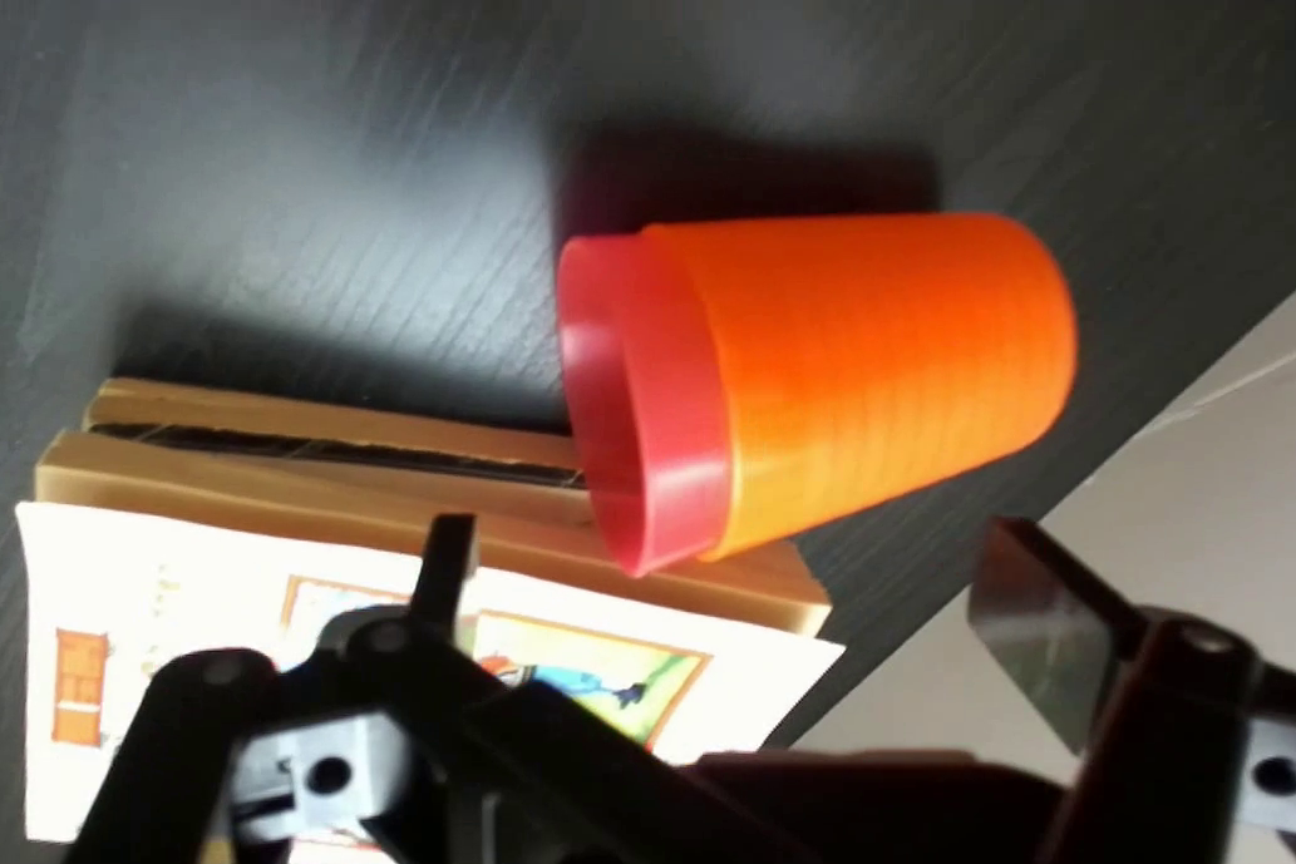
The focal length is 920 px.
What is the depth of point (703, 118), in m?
0.22
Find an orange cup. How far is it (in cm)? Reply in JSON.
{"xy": [880, 363], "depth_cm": 18.7}
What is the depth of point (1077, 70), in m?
0.23
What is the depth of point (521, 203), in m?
0.23
